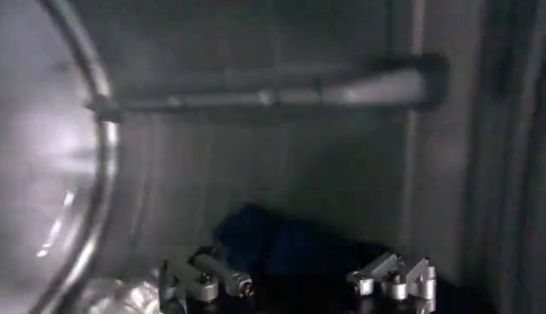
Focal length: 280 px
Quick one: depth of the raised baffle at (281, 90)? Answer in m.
The raised baffle at (281, 90) sits about 0.258 m away.
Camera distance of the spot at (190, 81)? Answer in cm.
I'd estimate 27.9 cm.
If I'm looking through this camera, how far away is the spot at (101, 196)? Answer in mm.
Looks like 324 mm.
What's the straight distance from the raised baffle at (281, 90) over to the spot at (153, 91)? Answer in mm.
Around 136 mm.
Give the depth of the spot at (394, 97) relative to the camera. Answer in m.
0.235 m.
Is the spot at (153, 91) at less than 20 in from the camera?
yes
